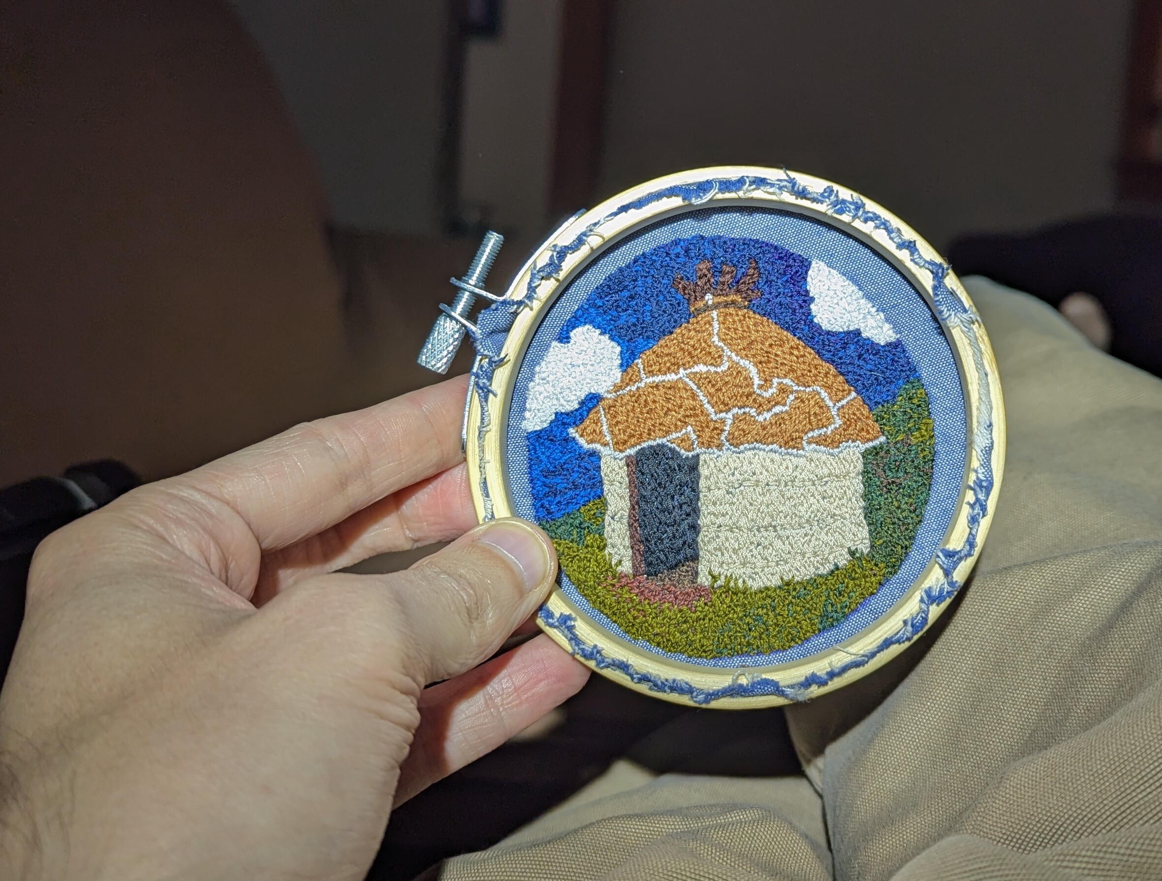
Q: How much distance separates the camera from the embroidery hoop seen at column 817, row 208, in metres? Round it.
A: 0.17 m.
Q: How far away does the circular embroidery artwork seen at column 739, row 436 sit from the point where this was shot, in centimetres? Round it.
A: 17 cm.
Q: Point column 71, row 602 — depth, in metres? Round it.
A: 0.16 m.
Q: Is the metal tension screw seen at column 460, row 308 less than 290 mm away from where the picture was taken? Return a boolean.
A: True
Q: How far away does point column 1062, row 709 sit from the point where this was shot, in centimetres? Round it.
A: 18 cm.
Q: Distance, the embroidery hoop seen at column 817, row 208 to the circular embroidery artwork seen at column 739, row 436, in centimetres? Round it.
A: 4 cm.
